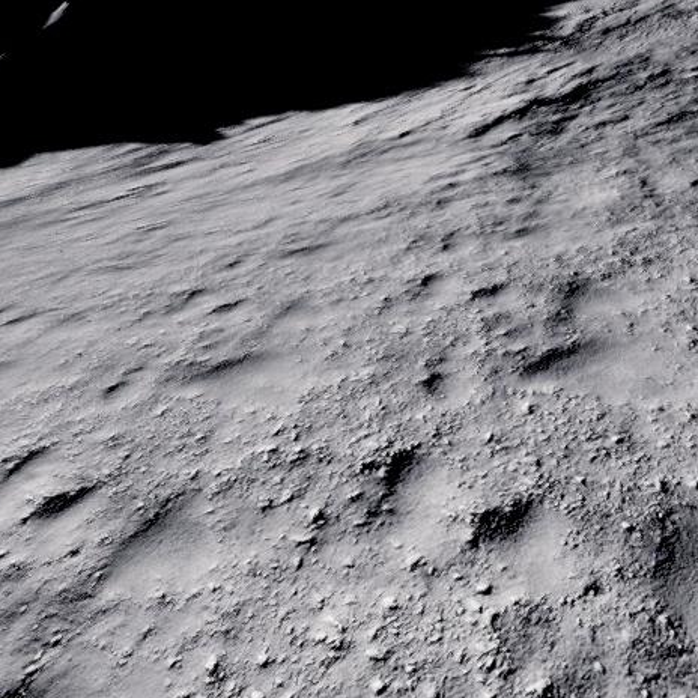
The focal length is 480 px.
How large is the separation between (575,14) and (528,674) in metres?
33.2

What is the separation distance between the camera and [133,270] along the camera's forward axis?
10.5 meters

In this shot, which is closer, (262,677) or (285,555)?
(262,677)

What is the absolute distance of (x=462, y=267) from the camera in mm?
7959

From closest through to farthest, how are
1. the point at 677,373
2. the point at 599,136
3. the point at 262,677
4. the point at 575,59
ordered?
the point at 262,677
the point at 677,373
the point at 599,136
the point at 575,59

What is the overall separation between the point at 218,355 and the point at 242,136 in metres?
19.8

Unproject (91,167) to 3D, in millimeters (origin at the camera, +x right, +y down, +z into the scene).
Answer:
(-12413, -8583, 24621)

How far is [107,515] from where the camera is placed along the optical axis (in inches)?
172

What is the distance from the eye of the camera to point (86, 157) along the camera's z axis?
27.8m

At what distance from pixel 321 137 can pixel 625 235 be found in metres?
14.8

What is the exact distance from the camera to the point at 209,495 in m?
4.37

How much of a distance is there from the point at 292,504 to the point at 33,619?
2106 millimetres

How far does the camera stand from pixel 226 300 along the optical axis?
832 centimetres

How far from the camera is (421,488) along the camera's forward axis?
13.3ft

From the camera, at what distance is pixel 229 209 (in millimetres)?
13761

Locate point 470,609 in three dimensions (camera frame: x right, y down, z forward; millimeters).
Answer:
(814, 1756, 3044)

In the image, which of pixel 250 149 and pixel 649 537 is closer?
pixel 649 537

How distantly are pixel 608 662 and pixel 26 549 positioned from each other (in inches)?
183

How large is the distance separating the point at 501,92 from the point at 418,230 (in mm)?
13213

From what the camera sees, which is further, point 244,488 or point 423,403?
point 423,403

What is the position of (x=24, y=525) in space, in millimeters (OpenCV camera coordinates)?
(-3019, 1662, 4416)

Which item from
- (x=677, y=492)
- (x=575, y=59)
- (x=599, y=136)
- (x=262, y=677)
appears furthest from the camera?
(x=575, y=59)

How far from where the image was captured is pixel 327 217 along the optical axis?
11.6m
